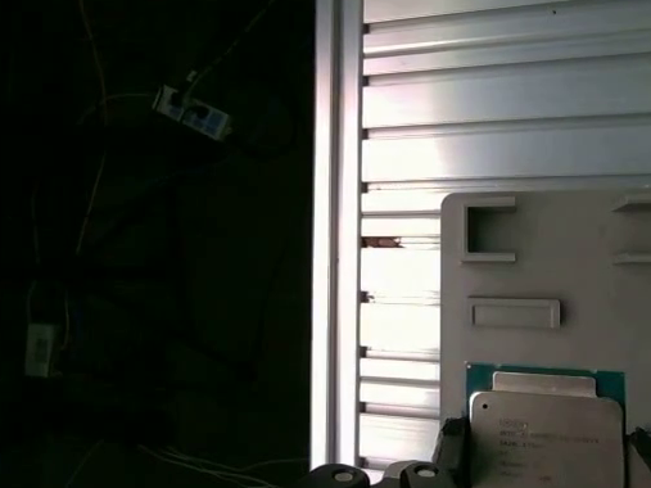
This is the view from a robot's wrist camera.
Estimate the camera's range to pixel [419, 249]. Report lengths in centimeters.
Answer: 34.7 cm, roughly.
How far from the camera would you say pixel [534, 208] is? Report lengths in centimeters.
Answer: Estimated at 31.9 cm.
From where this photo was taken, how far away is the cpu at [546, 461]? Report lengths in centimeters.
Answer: It's 15.3 cm away.
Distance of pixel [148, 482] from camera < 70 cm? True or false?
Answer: false
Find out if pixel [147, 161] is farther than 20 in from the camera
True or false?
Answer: true
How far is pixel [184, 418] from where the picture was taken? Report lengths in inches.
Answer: That's 43.7 in.
